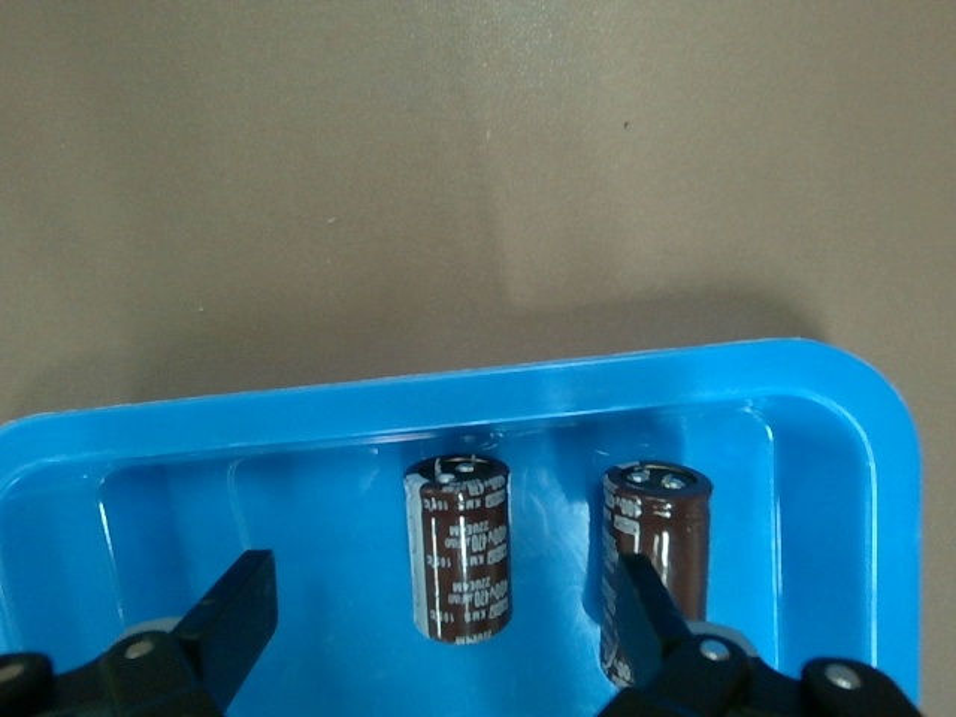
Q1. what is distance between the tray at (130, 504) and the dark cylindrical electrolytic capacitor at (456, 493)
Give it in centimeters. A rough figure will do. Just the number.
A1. 11

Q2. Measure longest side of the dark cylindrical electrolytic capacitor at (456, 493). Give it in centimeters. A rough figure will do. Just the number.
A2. 5

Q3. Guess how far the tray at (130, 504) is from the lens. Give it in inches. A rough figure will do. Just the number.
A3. 7

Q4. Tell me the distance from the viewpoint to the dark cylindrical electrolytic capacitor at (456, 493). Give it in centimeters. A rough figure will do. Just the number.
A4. 15

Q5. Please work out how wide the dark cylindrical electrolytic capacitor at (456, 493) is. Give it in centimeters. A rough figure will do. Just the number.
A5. 3

